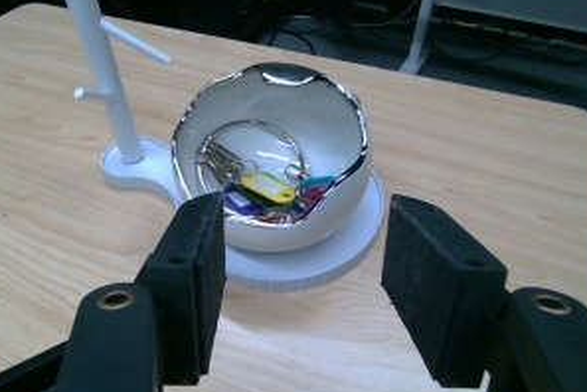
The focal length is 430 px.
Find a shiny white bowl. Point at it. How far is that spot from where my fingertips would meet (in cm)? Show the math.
Where the fingertips would meet: pixel (303, 246), depth ≈ 11.2 cm
Shiny white bowl: pixel (275, 111), depth ≈ 34.1 cm
Ahead = object depth - fingertip depth = 34.1 - 11.2 = 22.9 cm
Right of the fingertips ≈ -0.4 cm
Down from the fingertips ≈ -9.0 cm
Straight-line distance = √(ahead² + right² + down²) = √(22.9² + (-0.4)² + (-9.0)²) = 24.6 cm
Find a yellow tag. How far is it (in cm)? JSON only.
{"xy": [259, 183], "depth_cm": 33.0}
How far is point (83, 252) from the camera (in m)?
0.34
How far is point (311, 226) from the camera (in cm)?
26.2
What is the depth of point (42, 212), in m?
0.37
